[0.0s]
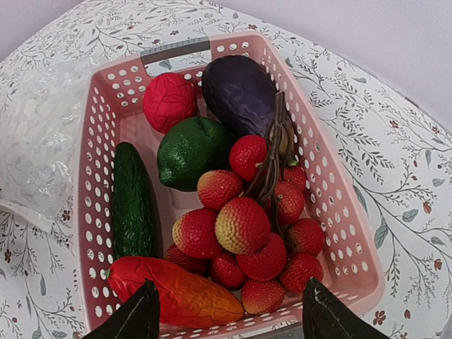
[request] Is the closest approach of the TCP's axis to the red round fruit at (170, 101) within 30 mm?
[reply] No
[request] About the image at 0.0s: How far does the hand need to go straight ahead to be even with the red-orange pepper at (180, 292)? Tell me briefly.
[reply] 34 mm forward.
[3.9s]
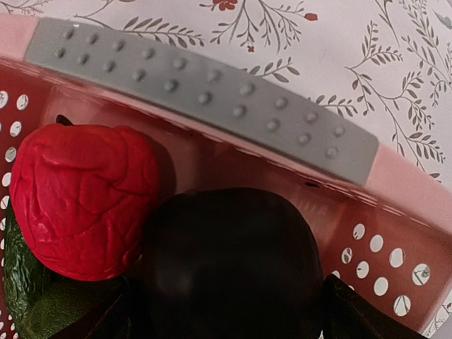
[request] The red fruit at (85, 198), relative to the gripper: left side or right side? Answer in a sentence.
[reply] I'm going with left.
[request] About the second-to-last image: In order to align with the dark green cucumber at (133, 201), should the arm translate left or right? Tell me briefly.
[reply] From what I can see, left.
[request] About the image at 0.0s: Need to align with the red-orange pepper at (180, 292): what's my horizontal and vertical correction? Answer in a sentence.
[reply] Jog 33 mm to the left and 51 mm down.
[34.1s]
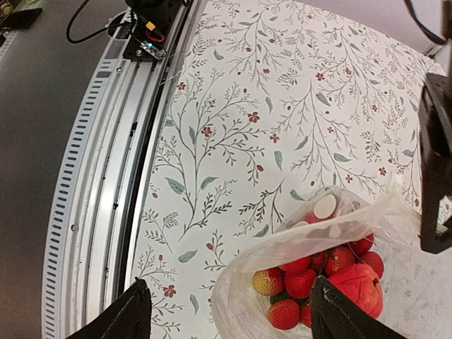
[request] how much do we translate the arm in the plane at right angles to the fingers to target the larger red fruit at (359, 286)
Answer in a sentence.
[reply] You'd go 112 mm to the right and 75 mm down.
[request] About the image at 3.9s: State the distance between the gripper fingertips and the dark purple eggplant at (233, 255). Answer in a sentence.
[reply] The dark purple eggplant at (233, 255) is 36 mm away.
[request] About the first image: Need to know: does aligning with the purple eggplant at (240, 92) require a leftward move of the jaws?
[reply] No
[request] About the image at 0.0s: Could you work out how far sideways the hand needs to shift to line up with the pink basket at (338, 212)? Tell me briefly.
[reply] Approximately 89 mm to the right.
